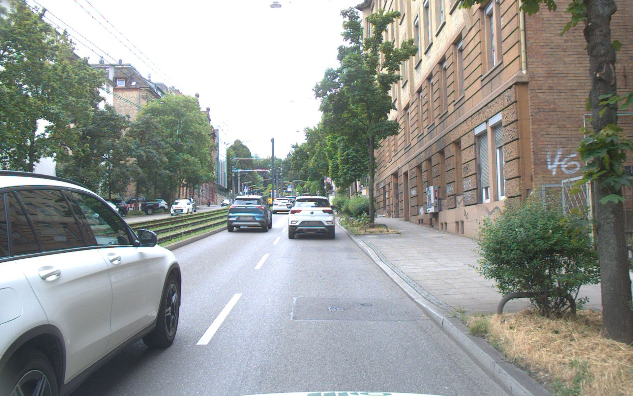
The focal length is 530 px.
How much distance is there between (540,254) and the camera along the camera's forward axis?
5.59 m

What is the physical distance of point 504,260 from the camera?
5736mm

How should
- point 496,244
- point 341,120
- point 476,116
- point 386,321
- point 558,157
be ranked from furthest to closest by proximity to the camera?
point 341,120
point 476,116
point 558,157
point 386,321
point 496,244

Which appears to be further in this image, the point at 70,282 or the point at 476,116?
the point at 476,116

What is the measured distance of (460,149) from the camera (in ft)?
62.7

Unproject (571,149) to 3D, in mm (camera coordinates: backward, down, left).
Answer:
(-13108, -1066, -6142)

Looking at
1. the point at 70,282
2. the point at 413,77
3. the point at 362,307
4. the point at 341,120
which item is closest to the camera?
the point at 70,282

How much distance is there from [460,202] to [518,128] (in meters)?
5.75

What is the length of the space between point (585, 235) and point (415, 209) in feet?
69.2

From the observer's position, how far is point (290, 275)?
10547 millimetres

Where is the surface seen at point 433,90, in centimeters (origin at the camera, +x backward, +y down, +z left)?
(-2360, -440, -495)

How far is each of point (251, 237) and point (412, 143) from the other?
10.9 m

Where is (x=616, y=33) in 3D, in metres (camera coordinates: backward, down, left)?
(-4.65, -1.34, -2.57)

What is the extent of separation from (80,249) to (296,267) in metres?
7.99

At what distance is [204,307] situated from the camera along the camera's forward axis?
7460mm

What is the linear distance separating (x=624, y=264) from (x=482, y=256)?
181 centimetres

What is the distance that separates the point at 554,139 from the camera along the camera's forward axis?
43.0 ft

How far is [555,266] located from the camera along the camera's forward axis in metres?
5.79

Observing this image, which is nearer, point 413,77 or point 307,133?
point 413,77

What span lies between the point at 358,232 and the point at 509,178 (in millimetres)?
7242

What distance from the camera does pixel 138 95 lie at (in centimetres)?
7647

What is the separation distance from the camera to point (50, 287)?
3.02 m
